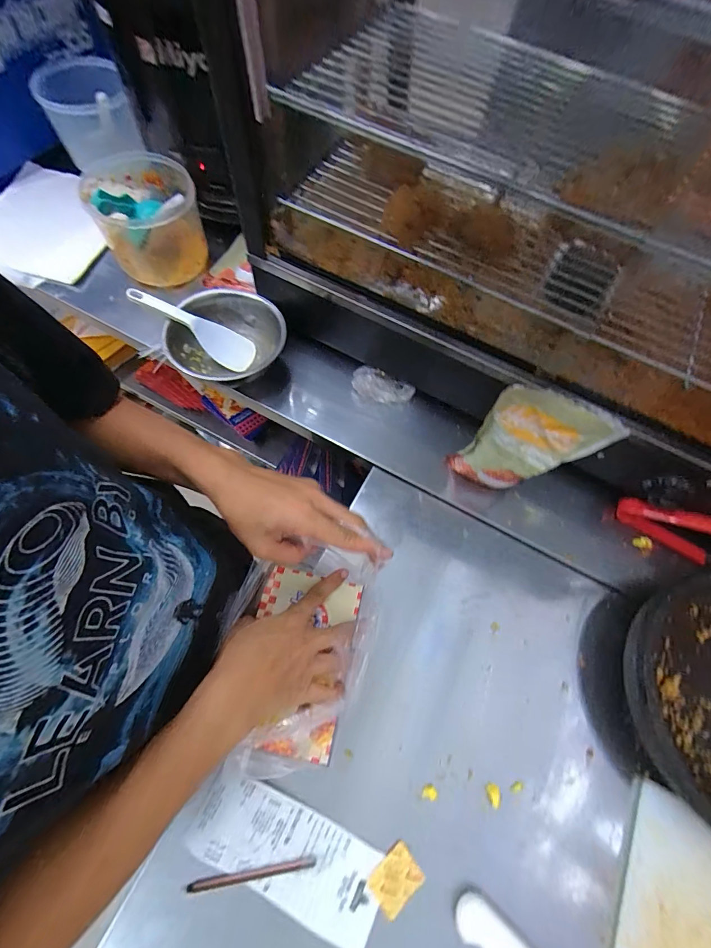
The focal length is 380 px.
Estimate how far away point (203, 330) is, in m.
0.58
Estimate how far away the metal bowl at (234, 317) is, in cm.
61.0
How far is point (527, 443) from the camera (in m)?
0.45
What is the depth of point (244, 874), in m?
0.37
